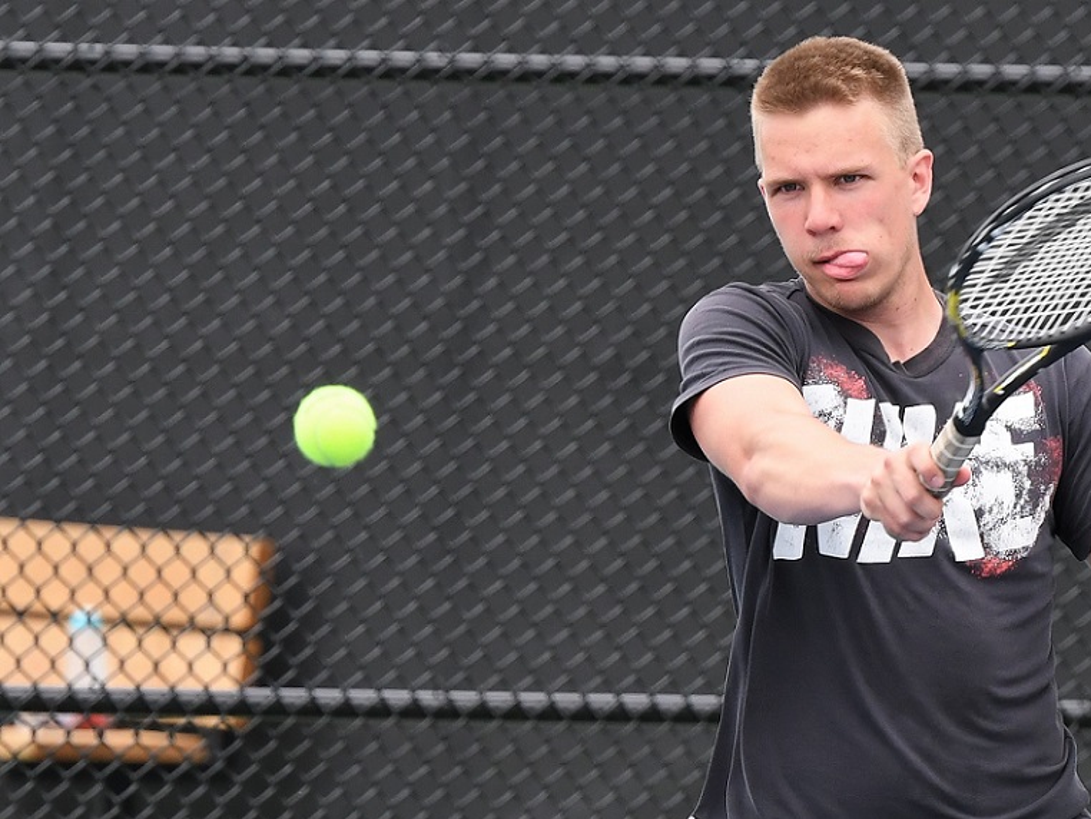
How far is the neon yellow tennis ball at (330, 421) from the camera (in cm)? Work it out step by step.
Edges: (292, 426), (377, 426)
Real size ≈ 6.9 cm
Size in the image = 377 - 292 = 85 px
Focal length ≈ 13170 px
Distance = focal length · real size / size in the image = 13170 · 6.9 / 85 = 1069.1 cm
